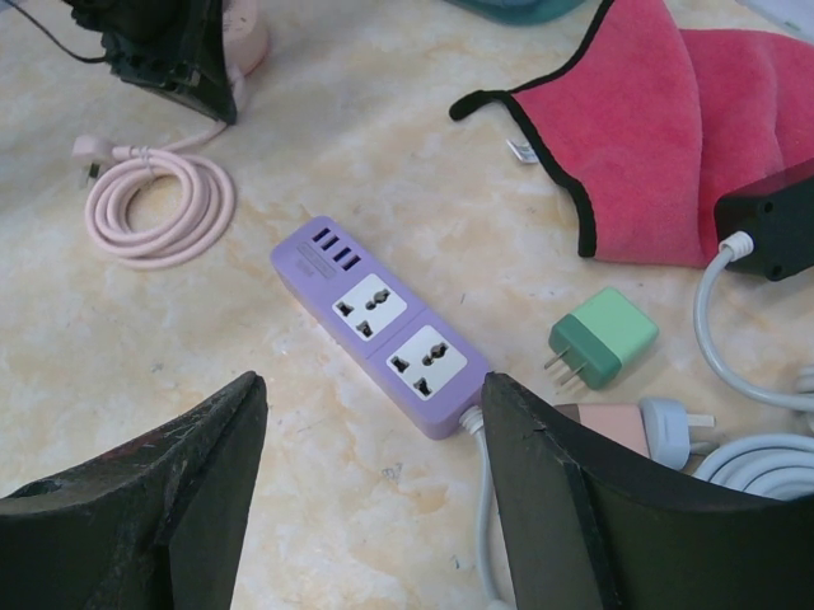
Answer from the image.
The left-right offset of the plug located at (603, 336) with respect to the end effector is 12.1 cm to the right.
